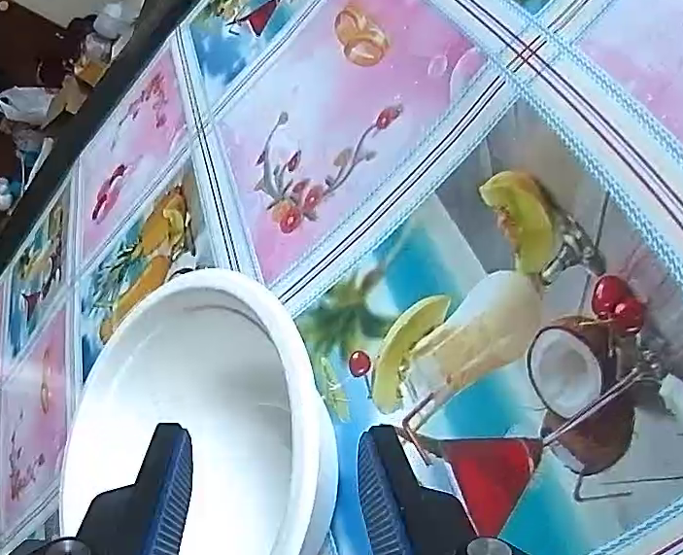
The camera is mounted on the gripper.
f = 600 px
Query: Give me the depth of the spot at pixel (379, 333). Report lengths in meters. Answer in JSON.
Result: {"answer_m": 0.193}
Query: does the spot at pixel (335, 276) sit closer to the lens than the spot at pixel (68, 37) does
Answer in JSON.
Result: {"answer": true}
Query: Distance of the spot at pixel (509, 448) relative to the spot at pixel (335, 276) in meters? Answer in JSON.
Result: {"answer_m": 0.093}
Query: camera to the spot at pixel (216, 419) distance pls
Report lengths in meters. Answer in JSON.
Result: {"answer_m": 0.217}
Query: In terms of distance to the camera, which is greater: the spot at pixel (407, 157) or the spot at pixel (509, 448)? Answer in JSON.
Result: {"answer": "spot at pixel (407, 157)"}
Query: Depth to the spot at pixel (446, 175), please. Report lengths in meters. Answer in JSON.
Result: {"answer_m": 0.192}
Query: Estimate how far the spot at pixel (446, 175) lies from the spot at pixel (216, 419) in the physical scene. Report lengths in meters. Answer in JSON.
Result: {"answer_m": 0.121}
